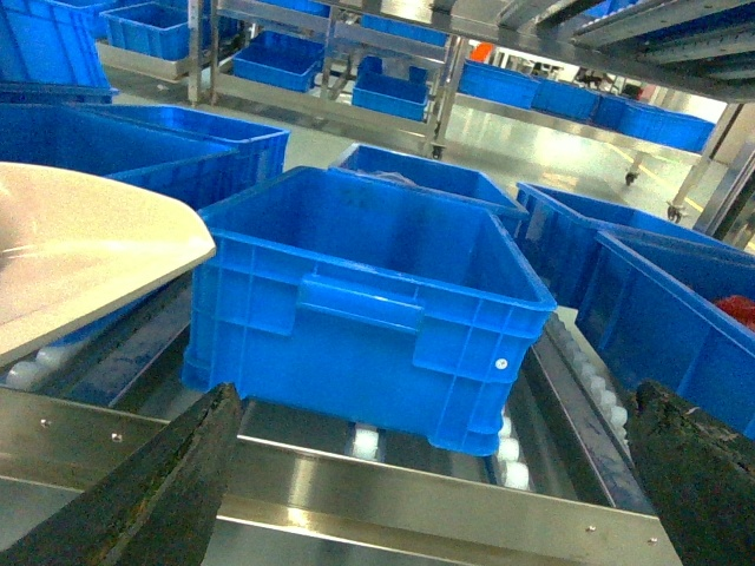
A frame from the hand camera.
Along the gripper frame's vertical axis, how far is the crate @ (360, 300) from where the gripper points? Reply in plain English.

Shift 121 mm down.

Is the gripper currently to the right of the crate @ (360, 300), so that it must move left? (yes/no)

Yes.

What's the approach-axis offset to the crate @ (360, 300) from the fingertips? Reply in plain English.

Around 239 mm to go.

